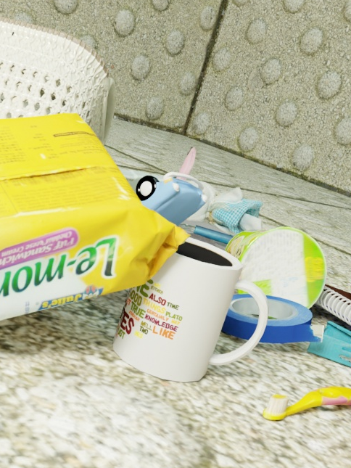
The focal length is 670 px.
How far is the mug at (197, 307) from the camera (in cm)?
49.9
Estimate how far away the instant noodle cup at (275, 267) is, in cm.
74.7
